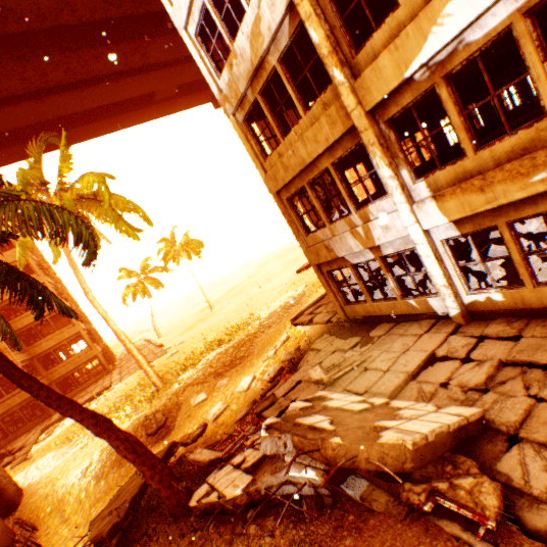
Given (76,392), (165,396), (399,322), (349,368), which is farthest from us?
(76,392)

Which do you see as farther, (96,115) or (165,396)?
(96,115)

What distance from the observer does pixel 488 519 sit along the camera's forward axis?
351cm

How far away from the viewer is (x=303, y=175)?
34.3ft

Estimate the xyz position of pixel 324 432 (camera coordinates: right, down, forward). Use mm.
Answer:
(756, 2356, 4662)

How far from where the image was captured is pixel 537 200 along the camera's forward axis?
18.7 ft

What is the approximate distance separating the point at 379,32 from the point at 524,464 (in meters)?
7.79

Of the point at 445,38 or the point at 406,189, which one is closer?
the point at 445,38

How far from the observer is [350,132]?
325 inches

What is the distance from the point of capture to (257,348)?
65.4 ft

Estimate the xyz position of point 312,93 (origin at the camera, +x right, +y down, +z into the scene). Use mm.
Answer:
(1619, -7142, 13399)

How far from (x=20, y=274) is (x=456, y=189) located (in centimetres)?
967

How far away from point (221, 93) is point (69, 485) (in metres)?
17.9

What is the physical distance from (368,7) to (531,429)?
12124 mm

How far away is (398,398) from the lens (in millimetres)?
6767

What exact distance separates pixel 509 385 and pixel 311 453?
12.5 feet

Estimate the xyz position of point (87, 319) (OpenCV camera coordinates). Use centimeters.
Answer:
(-2680, 693, 4867)

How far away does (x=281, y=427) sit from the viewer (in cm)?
523

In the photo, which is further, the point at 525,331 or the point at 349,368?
the point at 349,368

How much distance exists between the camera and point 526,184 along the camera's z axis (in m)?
5.61

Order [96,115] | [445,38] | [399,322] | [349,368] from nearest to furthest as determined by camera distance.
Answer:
1. [445,38]
2. [349,368]
3. [399,322]
4. [96,115]

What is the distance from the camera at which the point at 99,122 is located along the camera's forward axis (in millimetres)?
22568

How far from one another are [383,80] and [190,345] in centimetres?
2478
